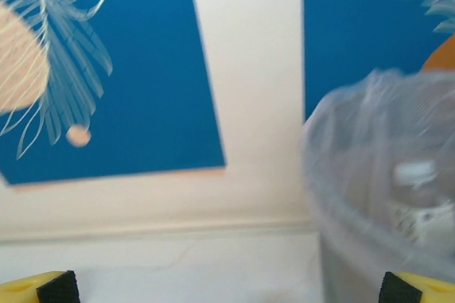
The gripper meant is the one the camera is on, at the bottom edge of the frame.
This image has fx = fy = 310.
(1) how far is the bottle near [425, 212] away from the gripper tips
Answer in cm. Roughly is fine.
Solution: ~32cm.
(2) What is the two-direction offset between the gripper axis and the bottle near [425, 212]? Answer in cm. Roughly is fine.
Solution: Right by 21cm, down by 11cm.
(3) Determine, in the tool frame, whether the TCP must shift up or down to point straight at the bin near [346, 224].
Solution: Down.
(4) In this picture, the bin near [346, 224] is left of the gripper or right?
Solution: Right.
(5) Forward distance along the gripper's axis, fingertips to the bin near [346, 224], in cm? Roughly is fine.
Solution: ~10cm.
